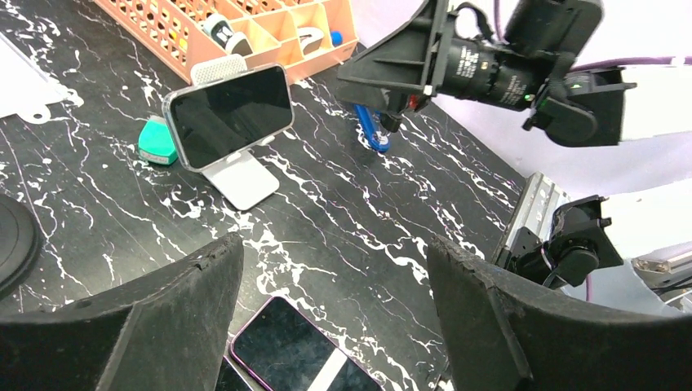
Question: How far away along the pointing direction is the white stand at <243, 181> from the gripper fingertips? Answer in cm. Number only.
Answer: 19.9

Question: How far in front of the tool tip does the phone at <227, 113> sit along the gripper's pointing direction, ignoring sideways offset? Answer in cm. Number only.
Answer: 20.5

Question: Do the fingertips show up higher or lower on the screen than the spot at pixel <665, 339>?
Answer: higher

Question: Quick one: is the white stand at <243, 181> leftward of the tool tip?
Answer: yes

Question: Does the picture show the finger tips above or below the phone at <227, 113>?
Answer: below

